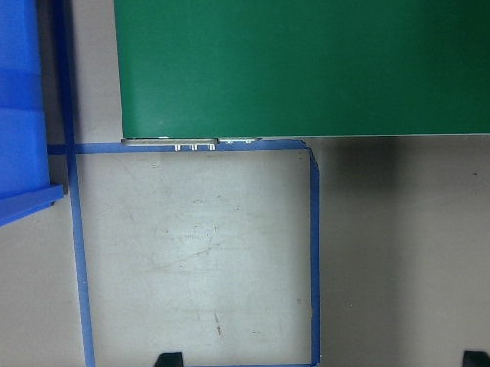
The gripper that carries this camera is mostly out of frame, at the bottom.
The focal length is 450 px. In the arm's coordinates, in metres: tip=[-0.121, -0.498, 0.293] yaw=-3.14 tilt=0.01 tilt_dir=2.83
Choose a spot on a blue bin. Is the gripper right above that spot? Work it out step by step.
Blue bin: pixel (13, 189)
Where the gripper would land: (302, 220)
Offset right in the image ~ -0.248 m
Offset up in the image ~ 0.043 m
Image right, in the arm's axes = (cos(yaw), sin(yaw)) = (cos(-3.14), sin(-3.14)) = (-1.000, -0.002)
Image up, in the arm's axes = (-sin(yaw), cos(yaw)) = (0.002, -1.000)
Move = offset right * image right + offset up * image up = -0.248 * (-1.000, -0.002) + 0.043 * (0.002, -1.000) = (0.248, -0.043) m
Target = tip + move = (-0.121, -0.498) + (0.248, -0.043) = (0.127, -0.541) m
Distance to move = sqrt(0.248**2 + (-0.043)**2) = 0.252 m
Lined up (within 0.02 m)? 0.252 >= 0.02, so no
